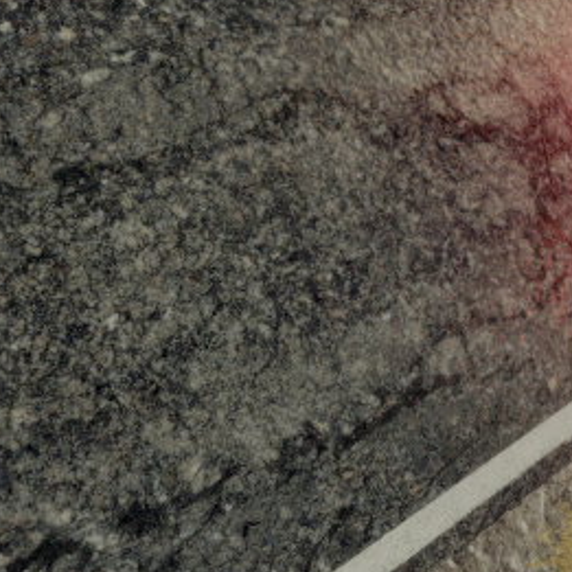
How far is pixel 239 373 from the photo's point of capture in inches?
146

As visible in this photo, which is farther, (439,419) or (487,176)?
(487,176)

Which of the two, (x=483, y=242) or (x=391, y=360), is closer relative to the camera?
(x=391, y=360)

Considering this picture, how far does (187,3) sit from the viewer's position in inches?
155

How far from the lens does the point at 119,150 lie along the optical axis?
11.7 ft

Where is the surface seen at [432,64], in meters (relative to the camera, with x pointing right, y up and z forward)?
(1.02, 1.58, 4.87)

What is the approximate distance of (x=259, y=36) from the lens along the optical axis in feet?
13.7

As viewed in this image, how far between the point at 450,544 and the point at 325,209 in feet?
6.37

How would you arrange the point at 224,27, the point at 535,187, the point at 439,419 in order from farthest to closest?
the point at 535,187 > the point at 439,419 > the point at 224,27

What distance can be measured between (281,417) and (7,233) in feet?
5.45

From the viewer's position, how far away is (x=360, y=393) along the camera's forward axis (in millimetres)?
4059

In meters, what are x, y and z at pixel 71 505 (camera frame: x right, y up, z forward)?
(-0.95, -0.92, 3.18)

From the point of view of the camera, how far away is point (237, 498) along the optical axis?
3.60 m

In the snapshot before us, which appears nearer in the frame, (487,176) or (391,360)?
(391,360)

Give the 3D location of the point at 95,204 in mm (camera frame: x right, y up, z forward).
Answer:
(-968, 419, 3435)

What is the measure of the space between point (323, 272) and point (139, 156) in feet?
4.06

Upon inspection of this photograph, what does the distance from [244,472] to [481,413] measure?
5.24ft

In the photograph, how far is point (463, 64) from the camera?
198 inches

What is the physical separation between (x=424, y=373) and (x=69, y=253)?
7.11 feet

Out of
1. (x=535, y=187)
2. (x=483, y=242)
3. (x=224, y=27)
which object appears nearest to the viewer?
(x=224, y=27)

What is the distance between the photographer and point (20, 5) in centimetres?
342

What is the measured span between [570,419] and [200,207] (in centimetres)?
277

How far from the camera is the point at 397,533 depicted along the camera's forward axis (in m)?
4.04
